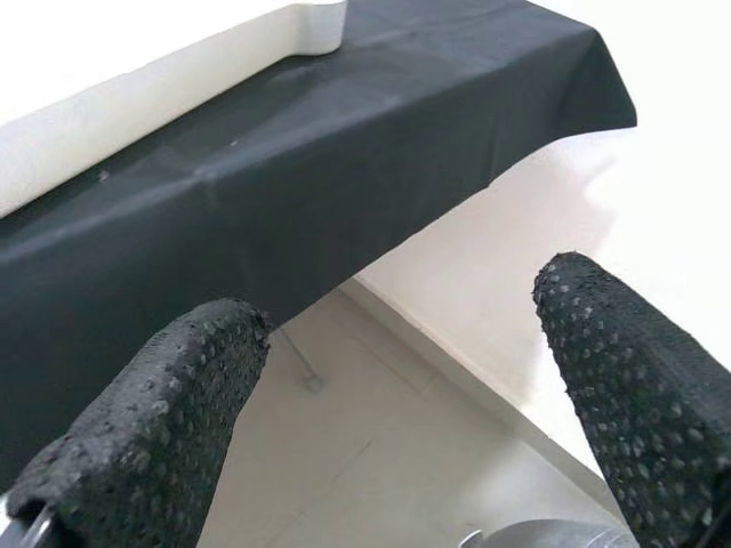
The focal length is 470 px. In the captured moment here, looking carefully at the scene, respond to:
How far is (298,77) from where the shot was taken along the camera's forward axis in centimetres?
31.1

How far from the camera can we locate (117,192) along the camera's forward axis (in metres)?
0.210

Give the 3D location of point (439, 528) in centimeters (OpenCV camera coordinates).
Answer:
(12.9, 45.7, 82.2)

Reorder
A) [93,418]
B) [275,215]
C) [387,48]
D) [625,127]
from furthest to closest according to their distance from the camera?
[625,127] > [387,48] > [275,215] > [93,418]

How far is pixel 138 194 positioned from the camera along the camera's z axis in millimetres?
209

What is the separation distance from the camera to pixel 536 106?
42.7 cm

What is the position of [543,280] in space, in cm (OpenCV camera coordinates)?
(3.7, 0.2, 9.8)

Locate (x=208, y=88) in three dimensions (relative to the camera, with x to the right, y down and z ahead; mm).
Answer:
(-94, -109, 274)

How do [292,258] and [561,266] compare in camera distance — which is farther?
[292,258]

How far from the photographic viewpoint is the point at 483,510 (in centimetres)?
85.0

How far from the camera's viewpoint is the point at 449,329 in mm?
998

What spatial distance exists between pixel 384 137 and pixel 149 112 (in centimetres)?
13.4

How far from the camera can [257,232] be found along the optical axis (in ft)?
0.802

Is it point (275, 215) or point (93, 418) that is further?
point (275, 215)

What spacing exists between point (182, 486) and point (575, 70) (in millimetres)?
515

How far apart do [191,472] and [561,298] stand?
2.78 inches

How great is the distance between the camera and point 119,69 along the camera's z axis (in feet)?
0.713

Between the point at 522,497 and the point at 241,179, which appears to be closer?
the point at 241,179

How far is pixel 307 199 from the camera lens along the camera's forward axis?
0.262 m

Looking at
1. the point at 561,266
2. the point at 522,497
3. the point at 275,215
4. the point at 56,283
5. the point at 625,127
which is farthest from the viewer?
the point at 522,497

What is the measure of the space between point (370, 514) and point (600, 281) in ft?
2.782

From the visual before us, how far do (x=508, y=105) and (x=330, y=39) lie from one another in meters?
0.157

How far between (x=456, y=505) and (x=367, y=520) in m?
0.169
